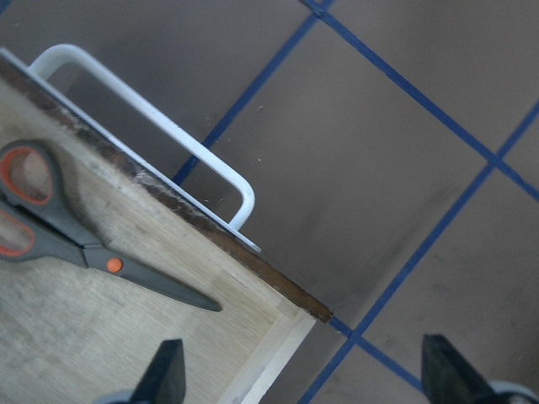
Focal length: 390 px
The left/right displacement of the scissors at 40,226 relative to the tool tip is seventeen centimetres to the left.
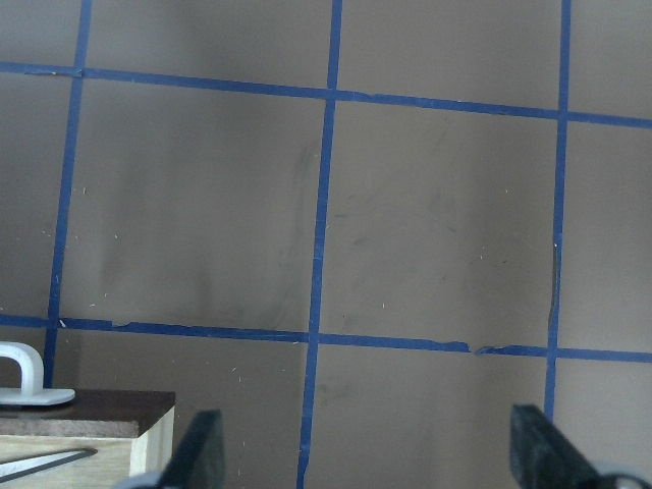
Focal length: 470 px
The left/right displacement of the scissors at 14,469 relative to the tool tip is twenty-three centimetres to the left.
